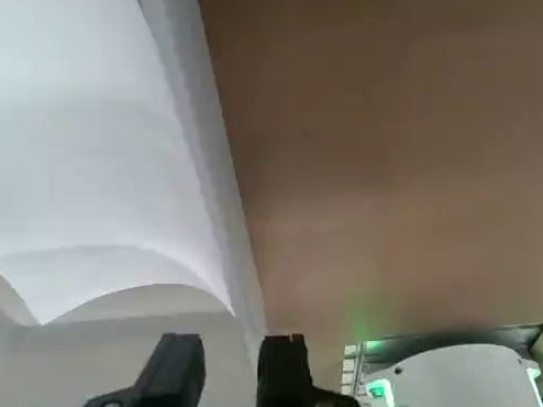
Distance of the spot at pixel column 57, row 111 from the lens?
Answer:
21.4 centimetres.
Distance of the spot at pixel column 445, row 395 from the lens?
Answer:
38.7 centimetres.
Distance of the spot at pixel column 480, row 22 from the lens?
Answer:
19.4 centimetres.
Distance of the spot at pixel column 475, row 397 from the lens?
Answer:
37.9 centimetres.
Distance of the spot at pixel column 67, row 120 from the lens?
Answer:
21.8 centimetres.
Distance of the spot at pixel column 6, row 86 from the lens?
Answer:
20.3 centimetres.
